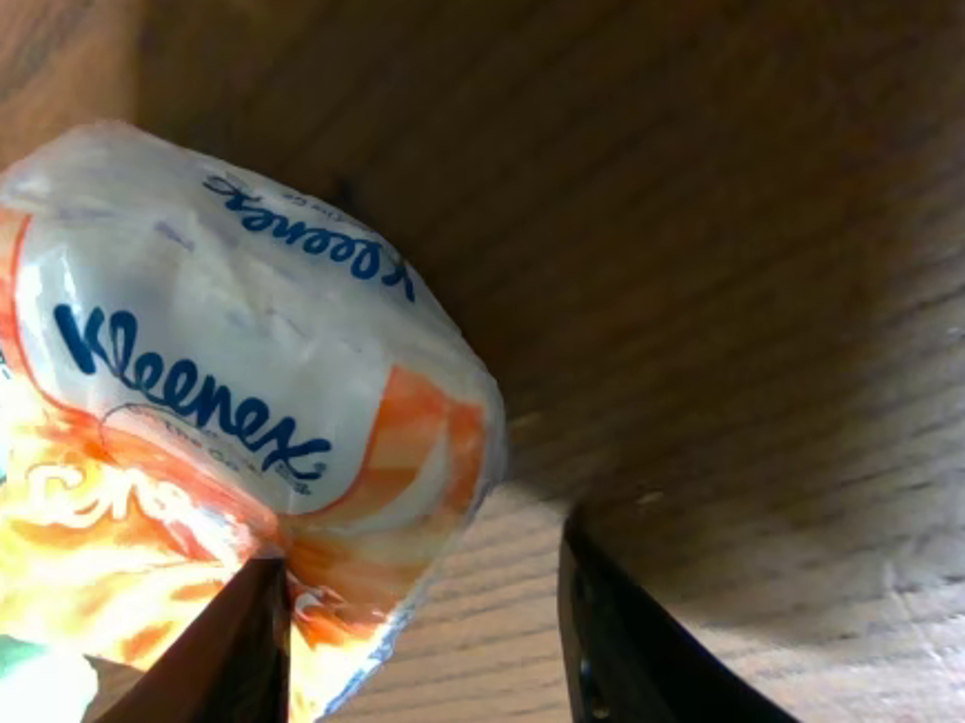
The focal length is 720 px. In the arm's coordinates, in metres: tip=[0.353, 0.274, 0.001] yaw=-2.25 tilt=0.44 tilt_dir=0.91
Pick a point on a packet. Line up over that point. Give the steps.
Packet: pixel (260, 420)
Where the gripper would land: (406, 607)
Offset right in the image ~ -0.009 m
Offset up in the image ~ 0.035 m
Image right, in the arm's axes = (cos(yaw), sin(yaw)) = (cos(-2.25), sin(-2.25)) = (-0.628, -0.778)
Image up, in the arm's axes = (-sin(yaw), cos(yaw)) = (0.778, -0.628)
Move = offset right * image right + offset up * image up = -0.009 * (-0.628, -0.778) + 0.035 * (0.778, -0.628) = (0.033, -0.015) m
New position = tip + move = (0.353, 0.274) + (0.033, -0.015) = (0.386, 0.259) m
Distance to move = sqrt(0.033**2 + (-0.015)**2) = 0.036 m
Lined up already (within 0.02 m)? 0.036 >= 0.02, so no
